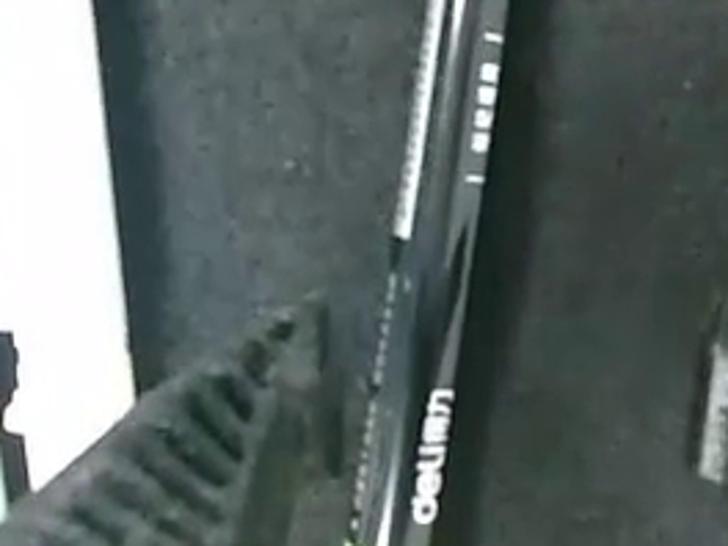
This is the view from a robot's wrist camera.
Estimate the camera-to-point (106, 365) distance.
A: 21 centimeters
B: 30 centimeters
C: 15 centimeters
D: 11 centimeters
C: 15 centimeters

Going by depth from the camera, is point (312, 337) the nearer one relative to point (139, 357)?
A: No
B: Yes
B: Yes

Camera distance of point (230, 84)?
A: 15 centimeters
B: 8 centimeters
A: 15 centimeters

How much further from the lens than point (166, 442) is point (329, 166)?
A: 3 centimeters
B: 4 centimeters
B: 4 centimeters

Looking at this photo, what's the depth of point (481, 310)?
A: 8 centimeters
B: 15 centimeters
B: 15 centimeters

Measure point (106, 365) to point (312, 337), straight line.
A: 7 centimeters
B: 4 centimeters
B: 4 centimeters

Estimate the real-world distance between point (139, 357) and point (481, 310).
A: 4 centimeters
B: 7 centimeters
A: 4 centimeters

